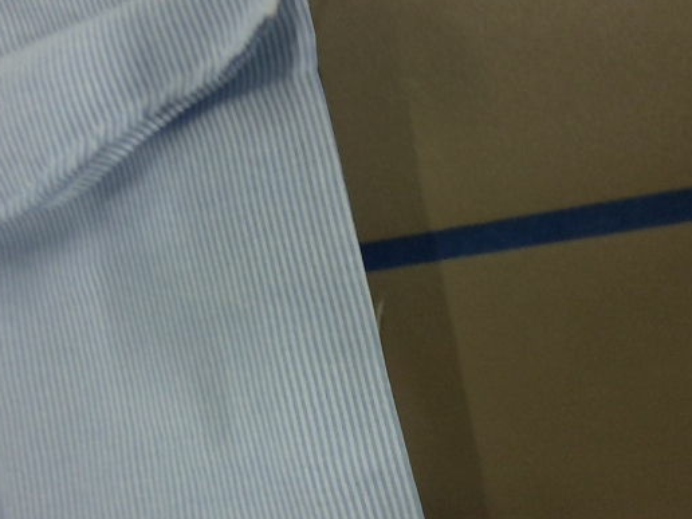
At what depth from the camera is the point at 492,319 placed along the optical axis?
192mm

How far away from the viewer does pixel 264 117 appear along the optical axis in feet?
0.661

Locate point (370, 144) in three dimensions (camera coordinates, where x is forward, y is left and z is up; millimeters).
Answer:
(199, -8, 37)

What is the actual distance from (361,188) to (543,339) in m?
0.074

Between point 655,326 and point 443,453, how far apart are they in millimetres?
75

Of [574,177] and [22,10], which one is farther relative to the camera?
[22,10]

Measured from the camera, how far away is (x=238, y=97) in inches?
8.02

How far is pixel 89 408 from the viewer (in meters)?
0.224

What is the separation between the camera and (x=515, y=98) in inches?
7.40

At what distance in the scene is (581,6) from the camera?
0.600 ft

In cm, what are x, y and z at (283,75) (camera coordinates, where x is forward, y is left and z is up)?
(20.0, 2.0, 6.0)

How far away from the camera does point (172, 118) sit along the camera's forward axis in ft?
0.690

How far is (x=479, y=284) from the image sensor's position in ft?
0.632

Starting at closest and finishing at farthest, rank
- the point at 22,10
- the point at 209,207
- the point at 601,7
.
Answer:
the point at 601,7
the point at 209,207
the point at 22,10

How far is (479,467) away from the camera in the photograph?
194mm

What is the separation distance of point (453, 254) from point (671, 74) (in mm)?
81

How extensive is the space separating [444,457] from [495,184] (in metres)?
0.088

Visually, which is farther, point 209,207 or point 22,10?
point 22,10

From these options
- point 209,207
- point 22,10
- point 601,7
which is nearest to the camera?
point 601,7

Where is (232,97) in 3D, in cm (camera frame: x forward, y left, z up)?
(20.4, 3.7, 5.4)

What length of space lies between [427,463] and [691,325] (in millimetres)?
89

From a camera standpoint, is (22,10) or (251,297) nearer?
(251,297)

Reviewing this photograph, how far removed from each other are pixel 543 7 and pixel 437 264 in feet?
0.276
